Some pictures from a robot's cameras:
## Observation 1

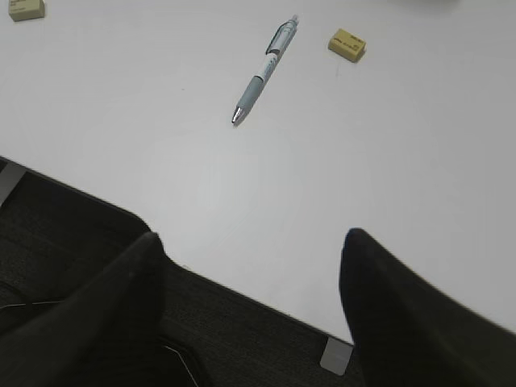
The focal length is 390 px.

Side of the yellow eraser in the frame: right.
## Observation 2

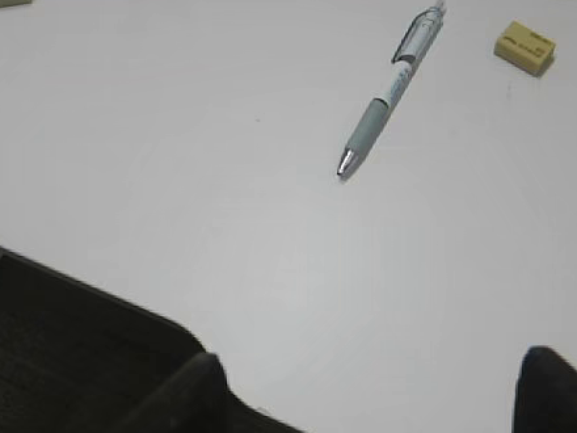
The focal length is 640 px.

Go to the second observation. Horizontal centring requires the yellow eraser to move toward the left.
